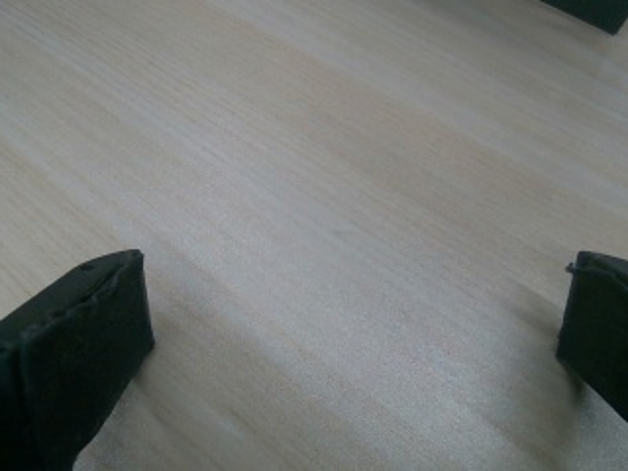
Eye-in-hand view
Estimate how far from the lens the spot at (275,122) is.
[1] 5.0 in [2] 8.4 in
[1]

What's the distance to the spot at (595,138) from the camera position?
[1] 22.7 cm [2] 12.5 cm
[2]

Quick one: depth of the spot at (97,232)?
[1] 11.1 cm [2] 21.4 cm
[1]

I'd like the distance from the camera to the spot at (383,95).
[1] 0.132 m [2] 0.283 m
[1]

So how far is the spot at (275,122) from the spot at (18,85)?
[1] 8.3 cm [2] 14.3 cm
[1]

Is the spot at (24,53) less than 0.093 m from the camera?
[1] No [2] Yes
[1]

